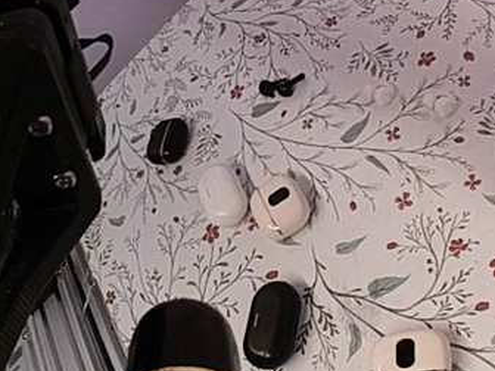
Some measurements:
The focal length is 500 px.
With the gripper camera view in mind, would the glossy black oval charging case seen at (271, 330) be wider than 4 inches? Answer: no
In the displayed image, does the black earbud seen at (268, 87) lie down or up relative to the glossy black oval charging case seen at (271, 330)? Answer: up
